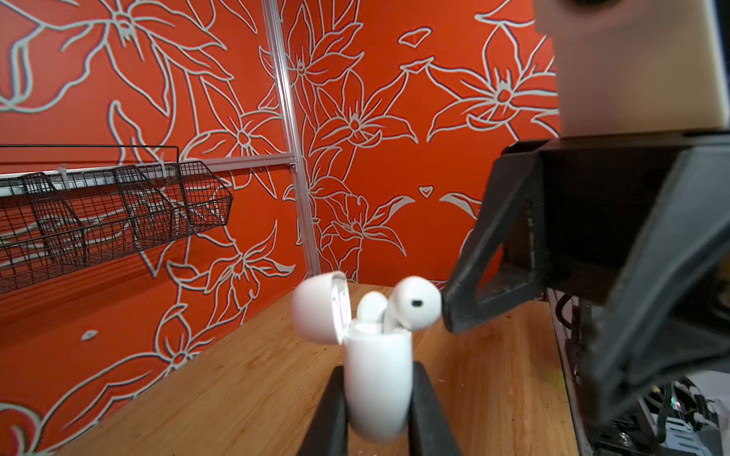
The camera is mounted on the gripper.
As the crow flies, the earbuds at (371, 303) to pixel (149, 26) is 77.8 centimeters.
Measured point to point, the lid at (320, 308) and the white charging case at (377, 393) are 2.6 centimeters apart.
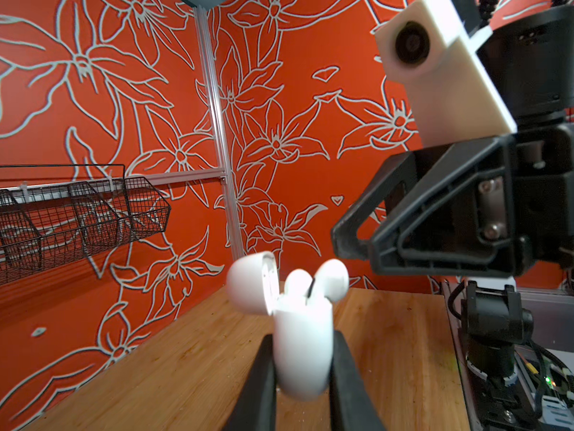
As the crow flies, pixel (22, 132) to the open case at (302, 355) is 69.0 centimeters.
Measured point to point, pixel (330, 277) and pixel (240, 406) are 4.5 centimeters apart.
